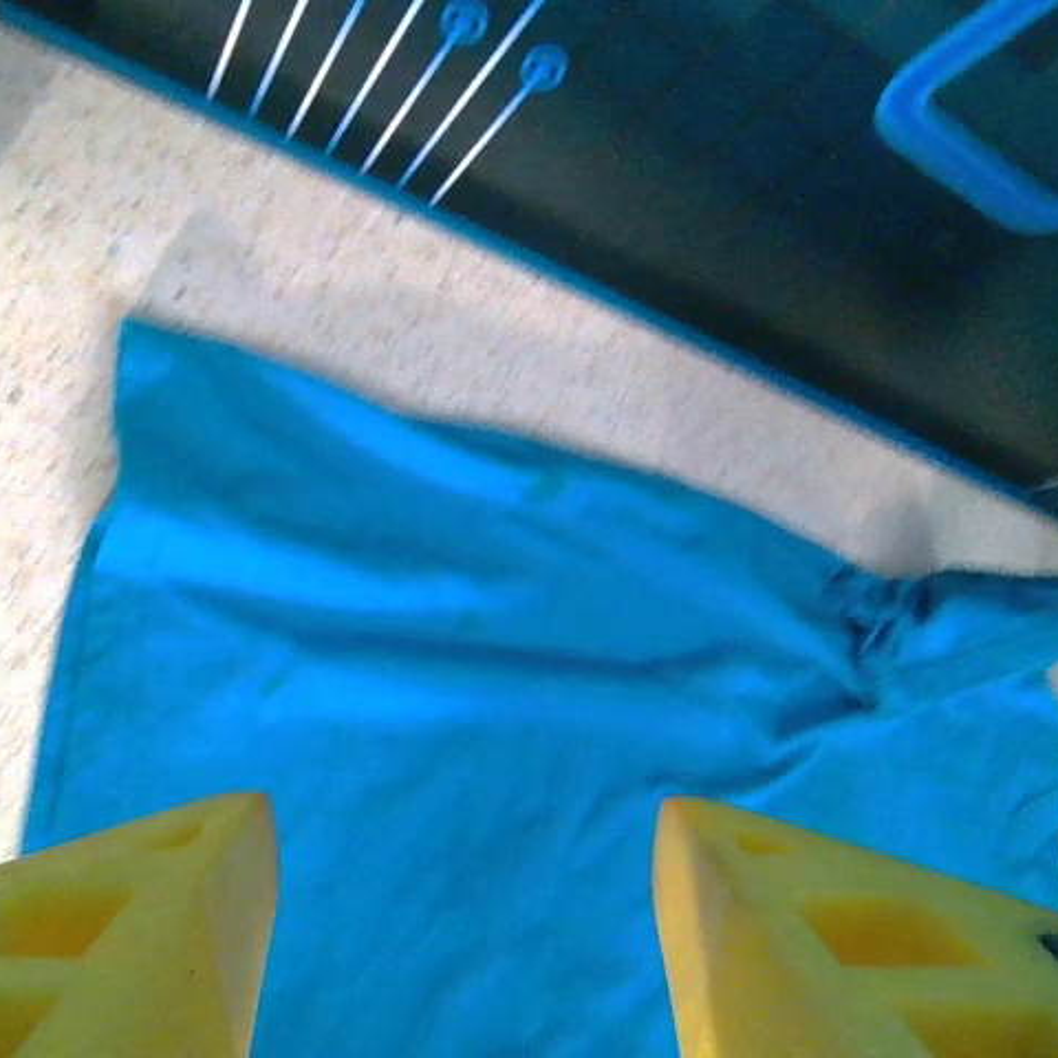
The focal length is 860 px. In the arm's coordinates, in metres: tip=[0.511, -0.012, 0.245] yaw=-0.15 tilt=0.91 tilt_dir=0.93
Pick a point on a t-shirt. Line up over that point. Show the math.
T-shirt: pixel (497, 640)
Spot straight below the gripper: (107, 802)
Error right in the picture ≈ 0.149 m
Error up in the picture ≈ 0.067 m
Picture right, in the arm's axes = (cos(yaw), sin(yaw)) = (cos(-0.15), sin(-0.15)) = (0.989, -0.149)
Picture up, in the arm's axes = (-sin(yaw), cos(yaw)) = (0.149, 0.989)
Move = error right · picture right + error up · picture up = 0.149 · (0.989, -0.149) + 0.067 · (0.149, 0.989) = (0.157, 0.044) m
Goal = tip + move = (0.511, -0.012) + (0.157, 0.044) = (0.668, 0.032) m
Distance to move = √(0.157² + 0.044²) = 0.163 m
Lined up already (within 0.02 m)? 0.163 ≥ 0.02, so no
